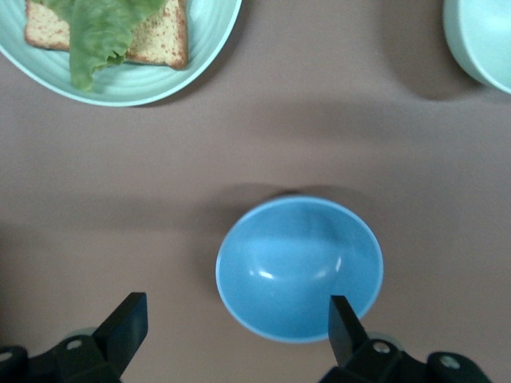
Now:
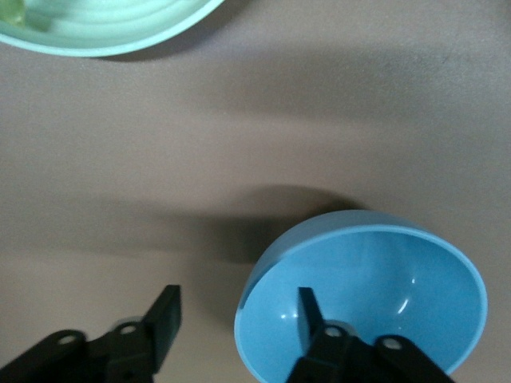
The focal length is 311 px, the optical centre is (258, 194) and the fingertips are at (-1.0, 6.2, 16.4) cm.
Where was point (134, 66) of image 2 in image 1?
[151, 110]
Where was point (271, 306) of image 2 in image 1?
[242, 264]
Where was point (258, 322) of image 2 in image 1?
[234, 274]
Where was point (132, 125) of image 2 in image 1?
[149, 147]
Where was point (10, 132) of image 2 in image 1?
[71, 154]
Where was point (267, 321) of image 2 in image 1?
[240, 275]
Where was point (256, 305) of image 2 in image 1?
[230, 260]
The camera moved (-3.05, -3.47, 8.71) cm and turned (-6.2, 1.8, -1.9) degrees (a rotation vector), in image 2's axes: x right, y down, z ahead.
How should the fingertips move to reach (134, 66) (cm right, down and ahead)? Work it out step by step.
Match in image 1: (151, 110)
Lens distortion: small
With the camera's turn undone = (151, 110) rotated by (6.2, -1.8, 1.9) degrees = (139, 68)
Disparity in x = 139 - 134 = 5 px, too small to triangulate
Depth ≈ 16.1 cm
Right of the camera = (x - centre x) × depth / focal length = (134 - 258) × 16.1 / 311 = -6.4 cm
Down from the camera = (y - centre y) × depth / focal length = (66 - 194) × 16.1 / 311 = -6.6 cm
Offset = (right, down, depth) - fingertips = (-6.4, -6.6, 16.1) - (-1.0, 6.2, 16.4) = (-5.4, -12.8, -0.3) cm
If I closed now, would that point be between the fingertips? no
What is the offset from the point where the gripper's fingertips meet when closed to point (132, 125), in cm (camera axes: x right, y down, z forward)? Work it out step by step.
Match in image 1: (149, 147)
Lens distortion: small
With the camera's turn undone = (149, 147) rotated by (6.2, -1.8, 1.9) degrees = (137, 107)
Disparity in y = 107 - 125 = -18 px
Pixels from centre = 107 - 194 = -87 px
Depth = (focal length × move down - pixels from centre × move ahead) / disparity = (311 × (-3.47) - (-87) × 8.71) / (-18) = (-1079.17 - (-757.77)) / (-18) = -321.4 / (-18) = 17.9 cm
Right of the camera = (x - centre x) × depth / focal length = (132 - 258) × 17.9 / 311 = -7.3 cm
Down from the camera = (y - centre y) × depth / focal length = (125 - 194) × 17.9 / 311 = -4.0 cm
Offset = (right, down, depth) - fingertips = (-7.3, -4.0, 17.9) - (-1.0, 6.2, 16.4) = (-6.3, -10.2, 1.5) cm
If I closed now, would that point be between the fingertips? no
